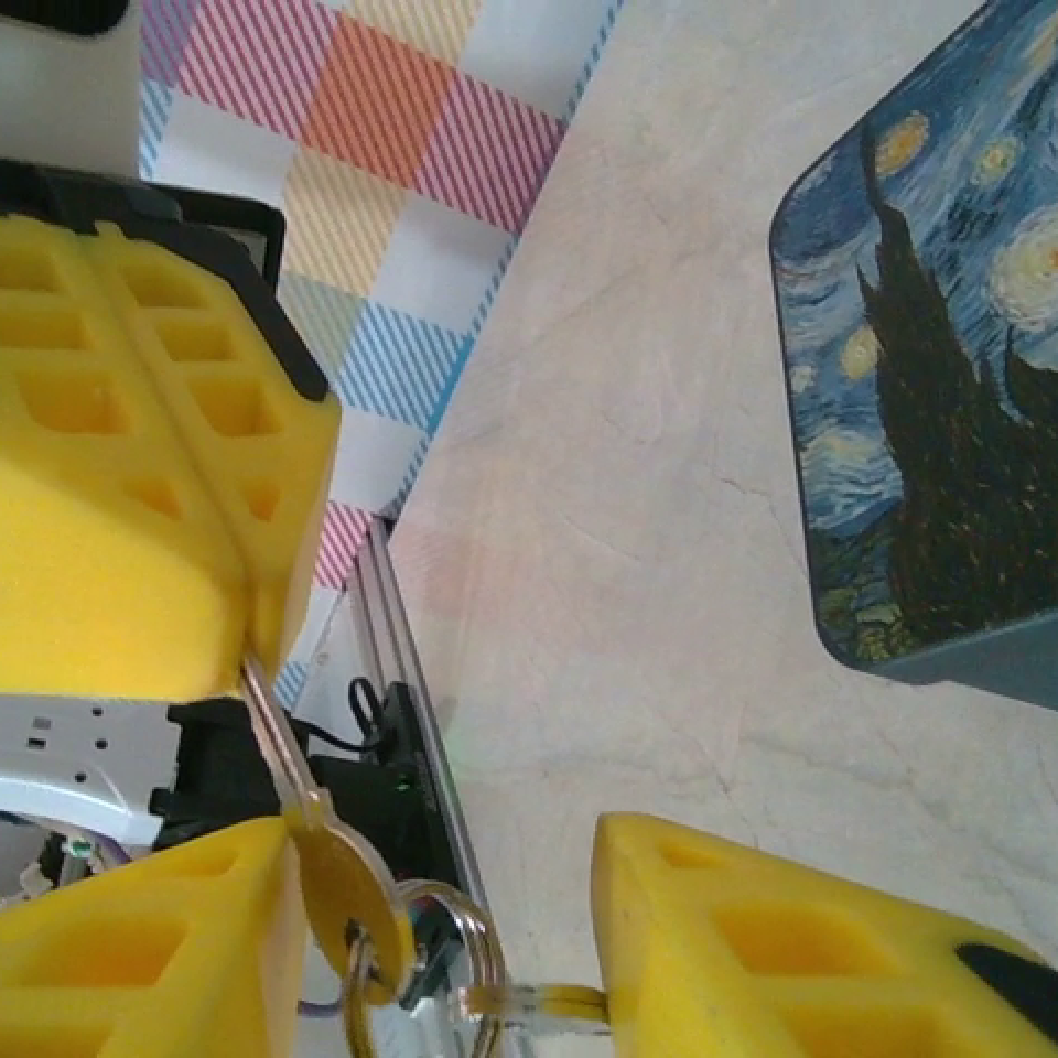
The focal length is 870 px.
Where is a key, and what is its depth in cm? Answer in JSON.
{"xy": [347, 882], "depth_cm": 8.7}
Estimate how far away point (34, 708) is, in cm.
43.1
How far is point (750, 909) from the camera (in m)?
0.070
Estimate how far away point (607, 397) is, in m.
0.436
